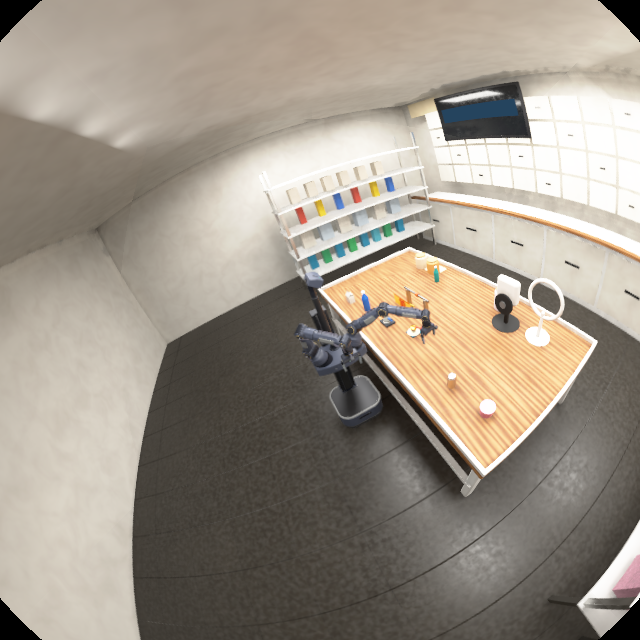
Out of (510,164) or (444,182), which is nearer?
(510,164)

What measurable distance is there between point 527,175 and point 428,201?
89.63 inches

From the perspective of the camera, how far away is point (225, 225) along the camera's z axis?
203.46 inches

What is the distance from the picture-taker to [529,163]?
266.2 centimetres

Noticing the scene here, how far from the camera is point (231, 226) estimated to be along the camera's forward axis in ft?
17.143

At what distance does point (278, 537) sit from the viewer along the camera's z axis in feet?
5.679

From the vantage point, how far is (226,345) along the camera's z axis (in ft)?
15.641

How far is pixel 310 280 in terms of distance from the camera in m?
1.782

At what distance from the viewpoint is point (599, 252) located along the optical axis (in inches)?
70.83

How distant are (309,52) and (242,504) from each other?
4.394 metres

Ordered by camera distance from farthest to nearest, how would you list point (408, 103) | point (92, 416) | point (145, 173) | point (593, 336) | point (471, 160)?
point (408, 103) → point (471, 160) → point (145, 173) → point (92, 416) → point (593, 336)

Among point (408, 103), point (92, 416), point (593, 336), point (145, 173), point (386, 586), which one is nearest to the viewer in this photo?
point (386, 586)

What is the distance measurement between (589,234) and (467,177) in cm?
300.5

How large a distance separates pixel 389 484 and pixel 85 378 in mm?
4207

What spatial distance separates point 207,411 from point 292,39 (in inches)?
175.17

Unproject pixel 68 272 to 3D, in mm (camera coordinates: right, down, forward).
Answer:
(-4355, -823, 2837)

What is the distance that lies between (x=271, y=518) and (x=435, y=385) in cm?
195.3

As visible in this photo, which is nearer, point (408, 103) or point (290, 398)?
point (290, 398)

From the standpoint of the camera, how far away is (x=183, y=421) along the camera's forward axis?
3.375 metres

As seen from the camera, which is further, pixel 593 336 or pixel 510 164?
pixel 510 164

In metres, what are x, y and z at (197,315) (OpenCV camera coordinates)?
(-3.046, -0.112, 5.861)

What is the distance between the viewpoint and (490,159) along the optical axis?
3379mm

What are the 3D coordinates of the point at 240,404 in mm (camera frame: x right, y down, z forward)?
(-1118, 1188, 3345)
